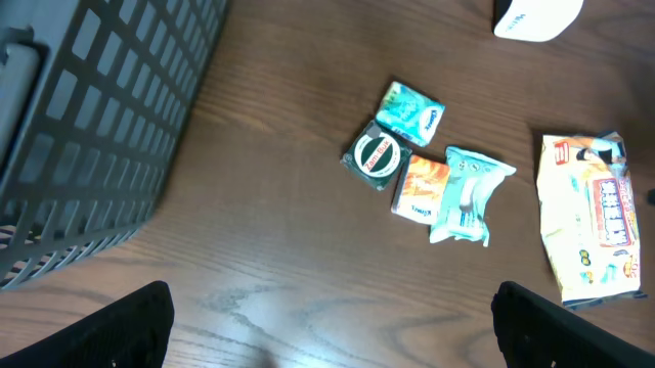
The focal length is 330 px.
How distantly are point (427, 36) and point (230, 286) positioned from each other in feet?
1.355

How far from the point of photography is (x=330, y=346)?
406 mm

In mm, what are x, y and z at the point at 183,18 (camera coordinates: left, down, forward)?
(126, -142, 283)

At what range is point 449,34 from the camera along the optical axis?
449mm

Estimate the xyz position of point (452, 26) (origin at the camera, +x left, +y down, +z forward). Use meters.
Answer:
(-0.168, -0.216, 0.451)

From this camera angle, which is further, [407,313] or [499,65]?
[499,65]

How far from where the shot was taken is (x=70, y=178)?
0.202m

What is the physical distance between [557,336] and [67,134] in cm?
23.7

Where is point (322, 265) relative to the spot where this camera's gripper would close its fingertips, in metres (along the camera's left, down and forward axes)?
(0.008, 0.067, 0.317)

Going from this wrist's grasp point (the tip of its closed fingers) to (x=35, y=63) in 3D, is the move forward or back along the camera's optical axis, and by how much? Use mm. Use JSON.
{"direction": "forward", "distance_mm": 56}

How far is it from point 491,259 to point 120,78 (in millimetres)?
442

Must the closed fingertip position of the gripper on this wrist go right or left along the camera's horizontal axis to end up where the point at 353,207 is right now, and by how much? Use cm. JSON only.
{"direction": "right", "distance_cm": 3.1}

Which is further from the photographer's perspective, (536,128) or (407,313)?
(536,128)

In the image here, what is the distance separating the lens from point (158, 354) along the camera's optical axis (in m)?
0.088

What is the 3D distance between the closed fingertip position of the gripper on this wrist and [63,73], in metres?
0.180

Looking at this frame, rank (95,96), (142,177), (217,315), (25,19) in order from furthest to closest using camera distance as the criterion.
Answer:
(217,315) > (142,177) > (95,96) > (25,19)

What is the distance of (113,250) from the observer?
0.395 meters

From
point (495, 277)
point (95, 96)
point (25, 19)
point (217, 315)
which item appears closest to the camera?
point (25, 19)

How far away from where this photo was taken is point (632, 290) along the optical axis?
0.434 meters

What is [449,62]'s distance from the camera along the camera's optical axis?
0.446 meters

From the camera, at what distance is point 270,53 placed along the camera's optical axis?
42.9 cm

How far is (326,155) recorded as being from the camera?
16.67 inches

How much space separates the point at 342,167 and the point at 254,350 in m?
0.248

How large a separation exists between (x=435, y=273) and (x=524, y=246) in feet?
0.413

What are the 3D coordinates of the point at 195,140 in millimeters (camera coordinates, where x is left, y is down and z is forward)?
(167, -54, 412)

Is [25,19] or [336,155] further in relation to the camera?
[336,155]

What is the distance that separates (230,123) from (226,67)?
0.072m
